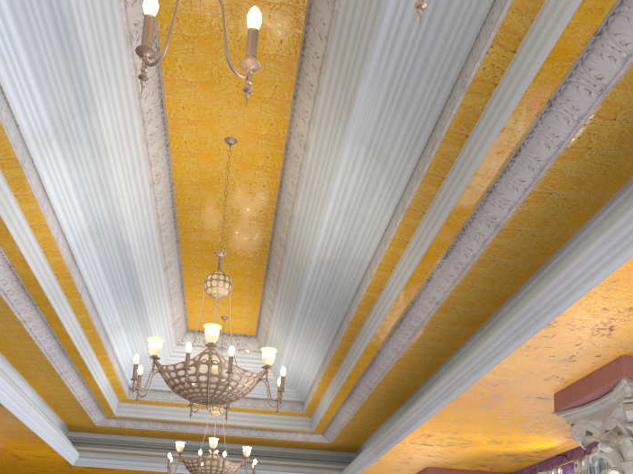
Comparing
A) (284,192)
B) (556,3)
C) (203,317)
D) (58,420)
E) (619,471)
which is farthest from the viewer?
(58,420)

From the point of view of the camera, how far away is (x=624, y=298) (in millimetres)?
4173

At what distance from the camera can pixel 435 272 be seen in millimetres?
5552

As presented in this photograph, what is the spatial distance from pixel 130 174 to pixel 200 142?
61 centimetres

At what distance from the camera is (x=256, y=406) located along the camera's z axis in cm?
1061

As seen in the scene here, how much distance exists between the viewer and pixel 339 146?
531cm

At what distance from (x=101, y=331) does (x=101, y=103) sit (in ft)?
11.9

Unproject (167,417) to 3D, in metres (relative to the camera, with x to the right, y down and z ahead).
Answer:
(-2.09, 2.50, 10.55)

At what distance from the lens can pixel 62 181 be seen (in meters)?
5.69

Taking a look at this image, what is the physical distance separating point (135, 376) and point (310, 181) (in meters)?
1.99

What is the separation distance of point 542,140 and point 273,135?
2.54m

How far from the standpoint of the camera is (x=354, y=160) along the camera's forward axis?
213 inches

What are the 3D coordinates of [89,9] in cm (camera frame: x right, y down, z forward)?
(-120, -116, 443)

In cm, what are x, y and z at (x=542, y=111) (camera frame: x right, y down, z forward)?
(106, -56, 389)

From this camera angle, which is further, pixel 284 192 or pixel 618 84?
pixel 284 192

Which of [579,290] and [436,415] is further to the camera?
[436,415]

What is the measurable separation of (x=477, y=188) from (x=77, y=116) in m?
2.52

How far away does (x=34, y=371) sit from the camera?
817 cm

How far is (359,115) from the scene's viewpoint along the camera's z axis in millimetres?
4971

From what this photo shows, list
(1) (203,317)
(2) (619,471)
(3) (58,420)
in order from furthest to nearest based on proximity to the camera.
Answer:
(3) (58,420), (1) (203,317), (2) (619,471)

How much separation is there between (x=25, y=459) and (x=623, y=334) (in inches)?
338

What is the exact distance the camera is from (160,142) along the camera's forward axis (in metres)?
6.12

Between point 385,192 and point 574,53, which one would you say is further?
point 385,192
